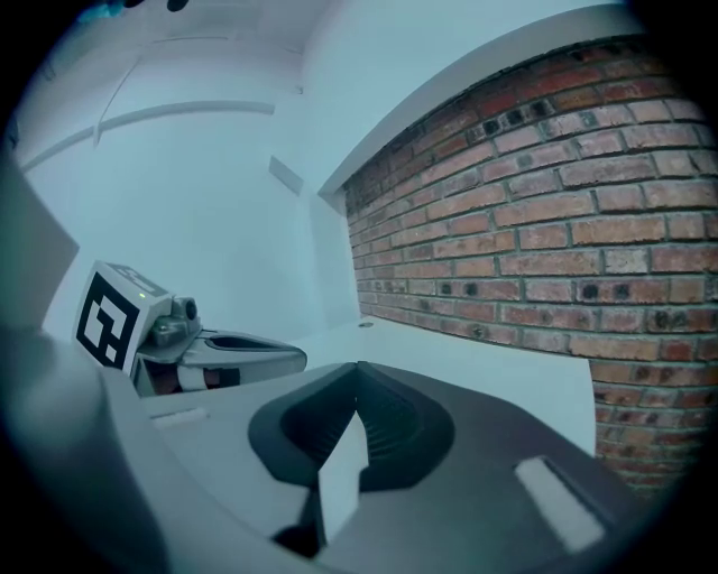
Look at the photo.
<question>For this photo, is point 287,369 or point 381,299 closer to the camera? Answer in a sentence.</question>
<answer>Comparing point 287,369 and point 381,299, the smaller distance from the camera belongs to point 287,369.</answer>
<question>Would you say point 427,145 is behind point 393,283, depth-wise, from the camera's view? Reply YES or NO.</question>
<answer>NO</answer>
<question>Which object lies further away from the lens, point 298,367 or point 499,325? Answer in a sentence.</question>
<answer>In terms of distance to the camera, between point 298,367 and point 499,325 the larger belongs to point 499,325.</answer>
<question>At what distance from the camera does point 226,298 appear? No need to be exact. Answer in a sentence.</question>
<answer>From the look of it, point 226,298 is 65 centimeters from the camera.</answer>
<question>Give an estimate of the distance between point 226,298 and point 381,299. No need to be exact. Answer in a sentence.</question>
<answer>The estimated distance from point 381,299 to point 226,298 is 71 centimeters.</answer>
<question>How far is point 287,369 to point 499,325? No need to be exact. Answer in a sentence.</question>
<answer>Point 287,369 and point 499,325 are 47 centimeters apart.</answer>
